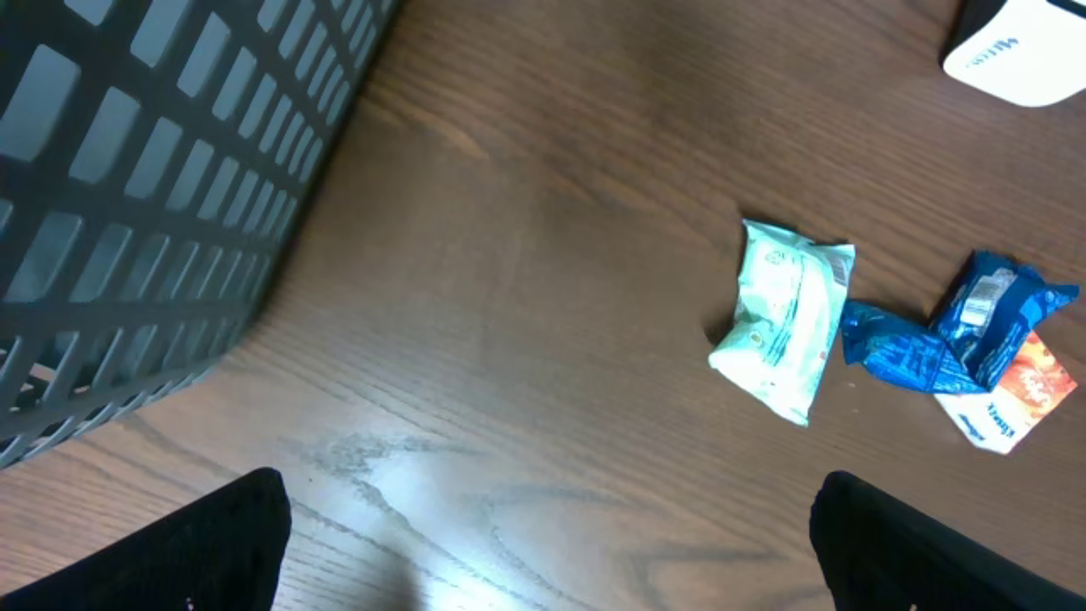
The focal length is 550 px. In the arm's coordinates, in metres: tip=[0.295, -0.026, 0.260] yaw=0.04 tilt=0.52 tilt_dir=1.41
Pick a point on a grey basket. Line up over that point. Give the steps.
Grey basket: pixel (175, 99)
Spot straight below the gripper: (499, 377)
Offset right in the image ≈ -0.110 m
Offset up in the image ≈ 0.103 m
Image right, in the arm's axes = (cos(yaw), sin(yaw)) = (cos(0.04), sin(0.04)) = (0.999, 0.040)
Image up, in the arm's axes = (-sin(yaw), cos(yaw)) = (-0.040, 0.999)
Move = offset right × image right + offset up × image up = -0.110 × (0.999, 0.040) + 0.103 × (-0.040, 0.999) = (-0.114, 0.098) m
Goal = tip + move = (0.295, -0.026) + (-0.114, 0.098) = (0.181, 0.072) m
Distance to move = √((-0.114)² + 0.098²) = 0.150 m
Lined up before moving (within 0.02 m)? 0.150 ≥ 0.02, so no
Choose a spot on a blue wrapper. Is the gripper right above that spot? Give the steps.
Blue wrapper: pixel (1005, 299)
Spot straight below the gripper: (499, 377)
Offset right in the image ≈ 0.326 m
Offset up in the image ≈ 0.052 m
Image right, in the arm's axes = (cos(yaw), sin(yaw)) = (cos(0.04), sin(0.04)) = (0.999, 0.040)
Image up, in the arm's axes = (-sin(yaw), cos(yaw)) = (-0.040, 0.999)
Move = offset right × image right + offset up × image up = 0.326 × (0.999, 0.040) + 0.052 × (-0.040, 0.999) = (0.324, 0.065) m
Goal = tip + move = (0.295, -0.026) + (0.324, 0.065) = (0.619, 0.039) m
Distance to move = √(0.324² + 0.065²) = 0.330 m
Lined up (within 0.02 m)? 0.330 ≥ 0.02, so no
